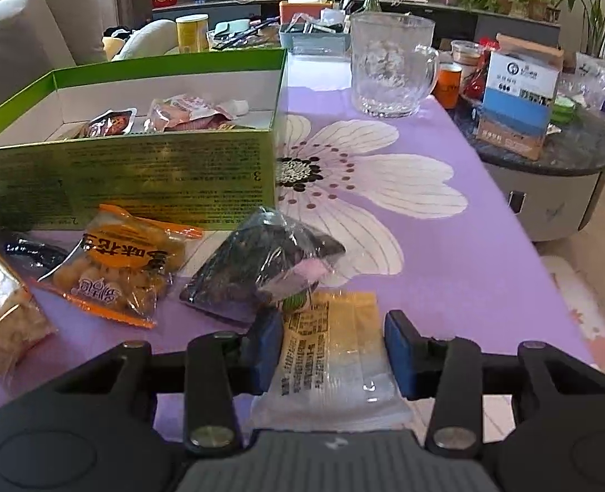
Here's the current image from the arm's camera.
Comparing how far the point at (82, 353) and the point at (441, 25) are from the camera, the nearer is the point at (82, 353).
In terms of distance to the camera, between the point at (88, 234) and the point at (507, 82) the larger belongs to the point at (507, 82).
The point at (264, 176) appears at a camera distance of 23.4cm.
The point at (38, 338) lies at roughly 17.7cm from the camera.
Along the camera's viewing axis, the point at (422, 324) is 19.6cm out.
